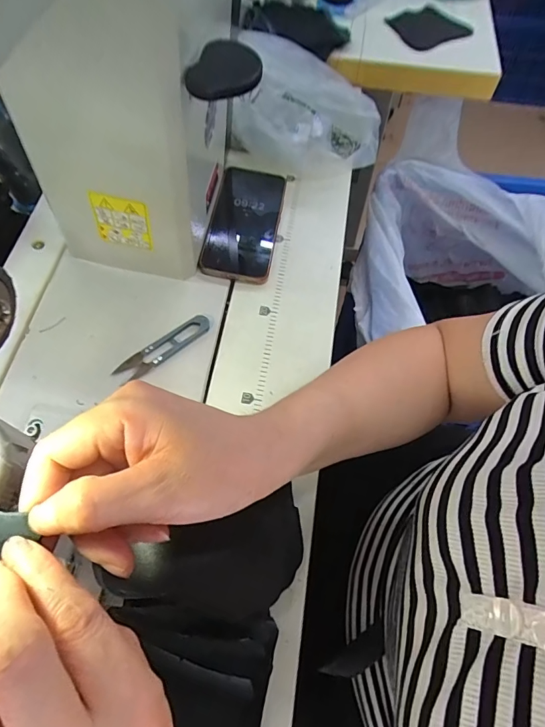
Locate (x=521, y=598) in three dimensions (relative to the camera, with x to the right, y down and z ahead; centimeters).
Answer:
(11.4, 10.7, 19.0)

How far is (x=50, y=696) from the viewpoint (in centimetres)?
12.5

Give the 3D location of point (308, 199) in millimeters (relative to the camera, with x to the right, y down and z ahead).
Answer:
(45, -201, 514)

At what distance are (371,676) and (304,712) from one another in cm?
9.0

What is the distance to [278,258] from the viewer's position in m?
0.469

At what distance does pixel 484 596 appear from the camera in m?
0.202

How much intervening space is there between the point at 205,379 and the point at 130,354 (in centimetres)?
7.6

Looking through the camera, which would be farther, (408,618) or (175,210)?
(175,210)

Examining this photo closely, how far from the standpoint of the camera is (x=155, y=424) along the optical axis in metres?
0.184

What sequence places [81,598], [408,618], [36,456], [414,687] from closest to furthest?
[81,598], [36,456], [414,687], [408,618]

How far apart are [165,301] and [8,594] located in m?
0.320

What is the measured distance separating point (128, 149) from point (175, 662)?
345 millimetres

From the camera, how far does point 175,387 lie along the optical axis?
1.300ft

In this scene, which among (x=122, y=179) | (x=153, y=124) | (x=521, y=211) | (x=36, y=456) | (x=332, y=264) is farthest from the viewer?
(x=521, y=211)

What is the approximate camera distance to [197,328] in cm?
41.8

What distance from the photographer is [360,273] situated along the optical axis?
680 mm

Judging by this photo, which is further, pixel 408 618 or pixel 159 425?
pixel 408 618

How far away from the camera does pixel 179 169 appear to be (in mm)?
325

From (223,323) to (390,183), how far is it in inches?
21.24

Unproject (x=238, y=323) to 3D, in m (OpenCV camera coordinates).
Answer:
(-0.035, -0.041, 0.429)

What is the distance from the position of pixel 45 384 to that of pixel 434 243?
800 millimetres

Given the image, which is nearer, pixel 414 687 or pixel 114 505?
pixel 114 505

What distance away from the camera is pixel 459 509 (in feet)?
0.731
